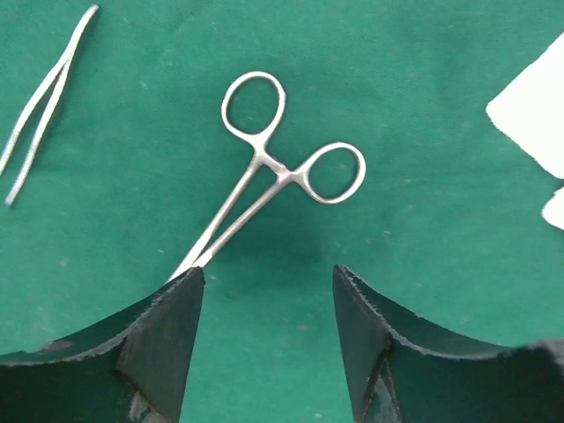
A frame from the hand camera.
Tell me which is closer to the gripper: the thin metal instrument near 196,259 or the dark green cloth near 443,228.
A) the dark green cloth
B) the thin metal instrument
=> B
